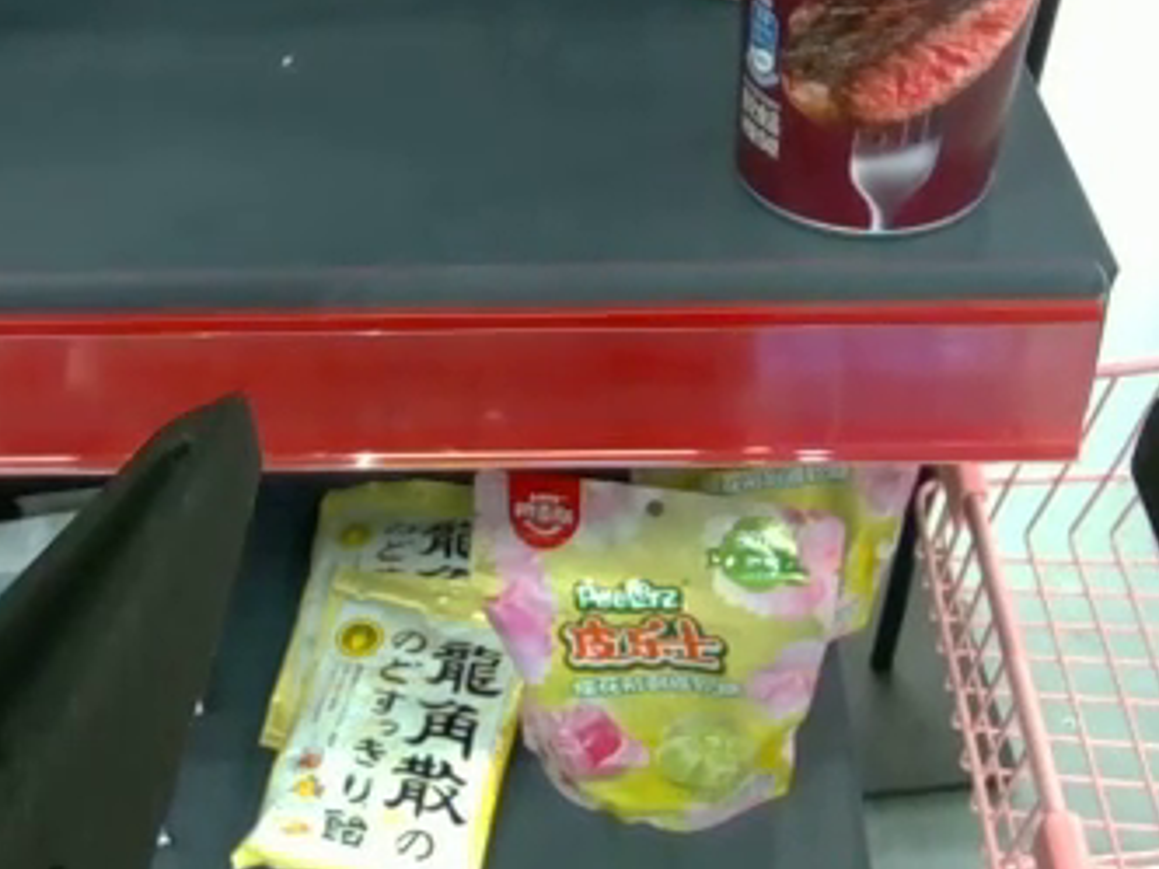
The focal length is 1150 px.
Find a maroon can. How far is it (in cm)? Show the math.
Pixel: (891, 22)
Edge pixels: (740, 33), (1023, 42)
Apparent size = √((1023 − 740)² + (42 − 33)²) = 283 px
True size ≈ 6.1 cm
Distance from the camera = focal length × true size / apparent size = 1150 × 6.1 / 283 = 24.8 cm
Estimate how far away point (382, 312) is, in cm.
27.0
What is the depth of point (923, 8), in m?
0.237
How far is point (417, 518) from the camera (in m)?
0.730
